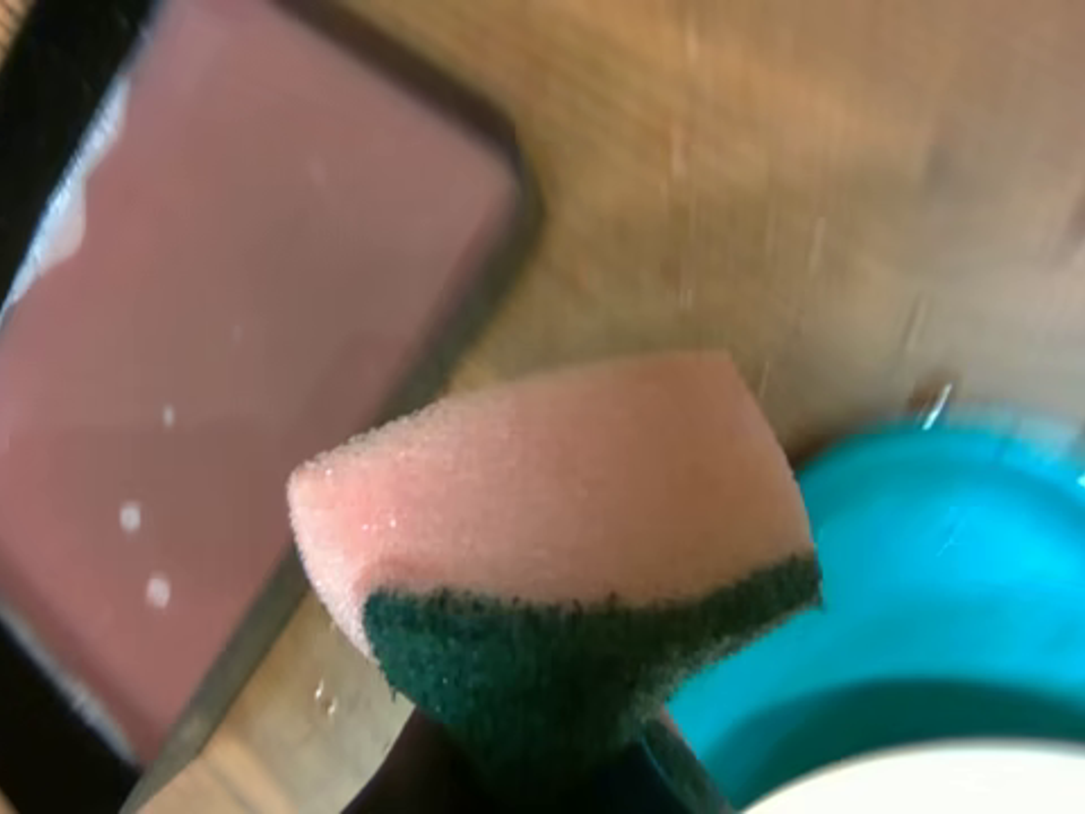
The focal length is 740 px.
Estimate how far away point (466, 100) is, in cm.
23.0
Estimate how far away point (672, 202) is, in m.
0.209
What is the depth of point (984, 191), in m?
0.183
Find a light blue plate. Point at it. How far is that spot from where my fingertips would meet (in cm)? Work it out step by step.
Where the fingertips would meet: pixel (509, 668), depth: about 9.5 cm
Light blue plate: pixel (1025, 618), depth: about 17.6 cm
Forward = object depth - fingertip depth = 17.6 - 9.5 = 8.1 cm
Right of the fingertips: about 12.4 cm
Down from the fingertips: about 1.7 cm
Straight-line distance = sqrt(forward^2 + right^2 + down^2) = sqrt(8.1^2 + 12.4^2 + 1.7^2) = 14.9 cm
